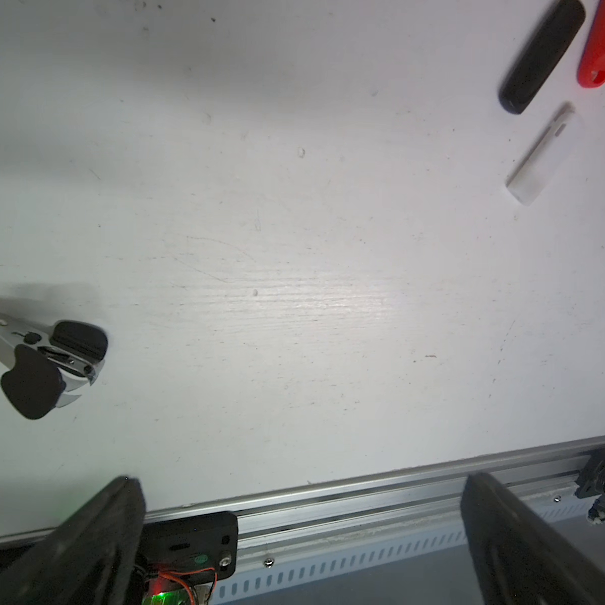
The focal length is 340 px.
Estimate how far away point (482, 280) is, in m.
0.241
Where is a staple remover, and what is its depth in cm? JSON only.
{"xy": [36, 366], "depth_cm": 15.0}
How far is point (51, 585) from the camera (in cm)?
6.3
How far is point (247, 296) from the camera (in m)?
0.199
